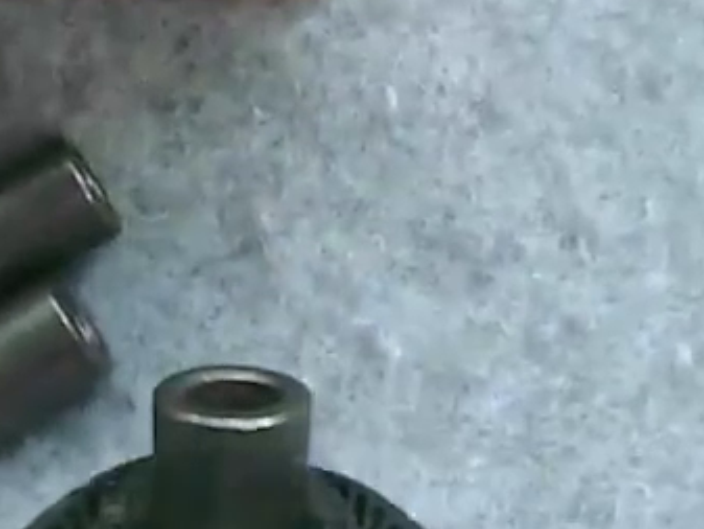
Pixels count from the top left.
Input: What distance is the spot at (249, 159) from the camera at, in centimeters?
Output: about 15.9 cm
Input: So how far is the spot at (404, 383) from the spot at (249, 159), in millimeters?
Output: about 45 mm
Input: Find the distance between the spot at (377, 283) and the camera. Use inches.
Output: about 6.1 in
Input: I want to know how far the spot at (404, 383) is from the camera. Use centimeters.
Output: about 15.1 cm
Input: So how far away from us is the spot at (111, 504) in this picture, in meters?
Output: about 0.110 m
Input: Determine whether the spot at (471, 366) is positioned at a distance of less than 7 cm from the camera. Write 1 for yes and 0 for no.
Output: 0
